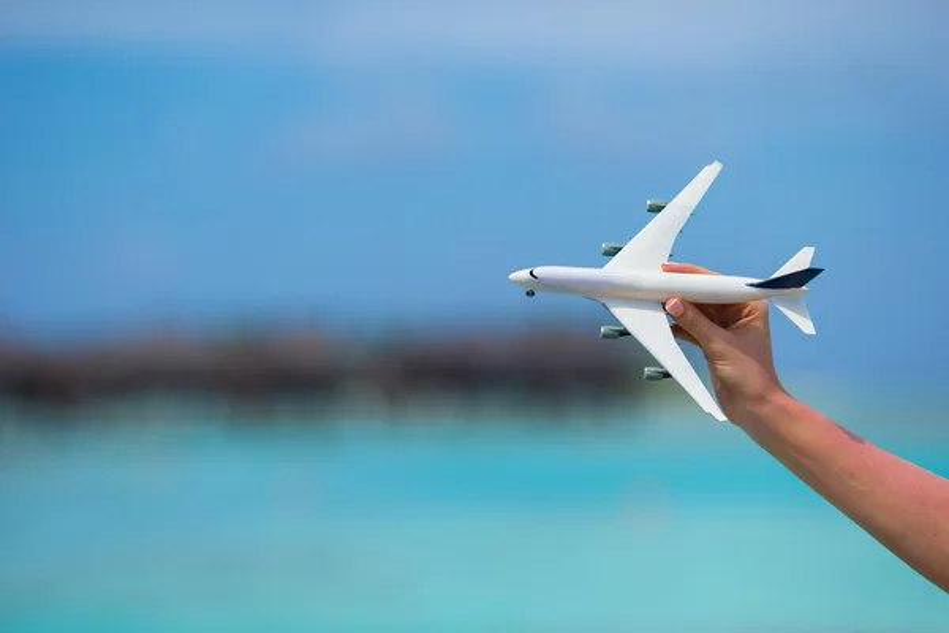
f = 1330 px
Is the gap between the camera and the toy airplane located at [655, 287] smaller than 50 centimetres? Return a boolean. false
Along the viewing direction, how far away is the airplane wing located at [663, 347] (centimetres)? 107.6
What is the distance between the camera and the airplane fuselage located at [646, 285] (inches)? 43.0
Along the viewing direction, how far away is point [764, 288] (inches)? 41.9
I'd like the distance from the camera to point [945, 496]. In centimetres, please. 90.3
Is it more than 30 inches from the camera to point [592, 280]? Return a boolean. true
